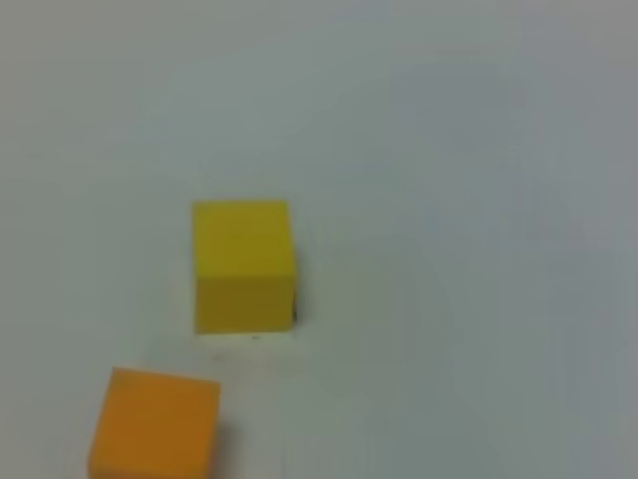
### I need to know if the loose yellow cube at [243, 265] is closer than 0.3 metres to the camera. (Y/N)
N.

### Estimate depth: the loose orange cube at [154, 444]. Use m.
0.348 metres.

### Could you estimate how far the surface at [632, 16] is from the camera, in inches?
23.8 inches.

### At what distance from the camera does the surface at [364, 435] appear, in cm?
39.8 centimetres.

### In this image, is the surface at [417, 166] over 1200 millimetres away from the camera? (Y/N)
N.

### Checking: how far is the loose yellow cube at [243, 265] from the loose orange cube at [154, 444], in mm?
85 millimetres.

